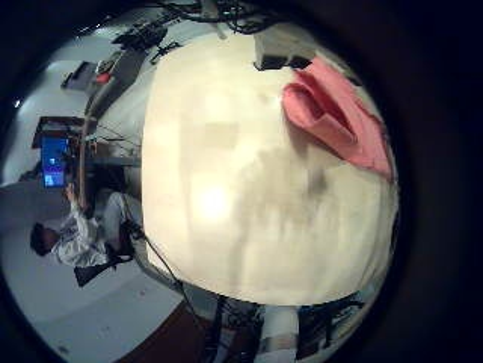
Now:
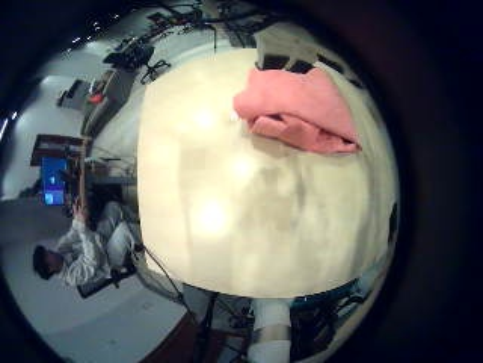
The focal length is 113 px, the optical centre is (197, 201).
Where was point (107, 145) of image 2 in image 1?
[112, 124]
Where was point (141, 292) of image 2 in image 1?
[138, 277]
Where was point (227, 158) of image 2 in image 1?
[264, 137]
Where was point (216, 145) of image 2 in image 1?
[250, 121]
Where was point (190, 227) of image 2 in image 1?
[205, 222]
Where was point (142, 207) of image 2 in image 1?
[145, 191]
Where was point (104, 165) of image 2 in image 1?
[107, 145]
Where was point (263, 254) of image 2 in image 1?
[289, 261]
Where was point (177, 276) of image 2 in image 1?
[181, 274]
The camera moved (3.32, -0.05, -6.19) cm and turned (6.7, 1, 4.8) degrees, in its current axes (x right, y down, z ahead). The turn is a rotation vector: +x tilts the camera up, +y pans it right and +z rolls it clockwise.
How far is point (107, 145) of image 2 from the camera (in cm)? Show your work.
Same point in image 1: (112, 124)
Lens distortion: too large to triangulate
Depth ≈ 205.7 cm
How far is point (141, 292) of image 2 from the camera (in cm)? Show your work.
Same point in image 1: (138, 277)
Lens distortion: too large to triangulate
Depth ≈ 137.0 cm
